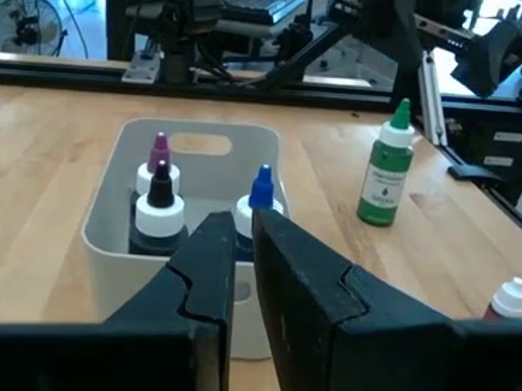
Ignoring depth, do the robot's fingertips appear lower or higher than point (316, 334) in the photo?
In the photo, the robot's fingertips appear higher than point (316, 334).
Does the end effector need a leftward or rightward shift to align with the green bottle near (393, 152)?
Right, that's it.
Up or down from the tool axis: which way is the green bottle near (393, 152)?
It's down.
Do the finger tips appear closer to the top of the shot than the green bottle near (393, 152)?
No.
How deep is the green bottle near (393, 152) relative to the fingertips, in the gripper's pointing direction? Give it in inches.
I'd say 11.1 in.
